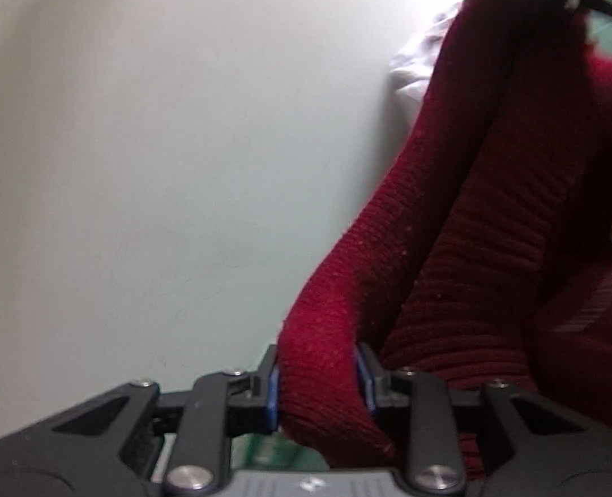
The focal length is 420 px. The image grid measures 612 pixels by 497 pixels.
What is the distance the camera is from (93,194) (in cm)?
49.6

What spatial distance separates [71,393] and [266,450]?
1.029ft

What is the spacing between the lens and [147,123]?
0.511 meters

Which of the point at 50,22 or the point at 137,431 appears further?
the point at 50,22

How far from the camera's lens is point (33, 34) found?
0.449 m

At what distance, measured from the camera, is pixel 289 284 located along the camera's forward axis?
57.5cm

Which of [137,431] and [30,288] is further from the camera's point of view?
[30,288]

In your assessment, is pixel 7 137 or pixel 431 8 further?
pixel 431 8

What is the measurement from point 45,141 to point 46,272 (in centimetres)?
17.3

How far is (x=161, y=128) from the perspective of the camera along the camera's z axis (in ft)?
1.697

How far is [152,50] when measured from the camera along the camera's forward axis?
0.506 m

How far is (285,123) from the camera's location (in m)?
0.563

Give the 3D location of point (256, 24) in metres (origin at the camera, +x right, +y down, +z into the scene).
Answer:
(-0.072, -0.323, 0.544)

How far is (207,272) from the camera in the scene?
544mm

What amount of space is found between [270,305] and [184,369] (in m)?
0.147

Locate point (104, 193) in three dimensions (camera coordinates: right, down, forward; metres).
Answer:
(-0.260, -0.072, 0.501)

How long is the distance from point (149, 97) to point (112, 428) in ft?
1.727
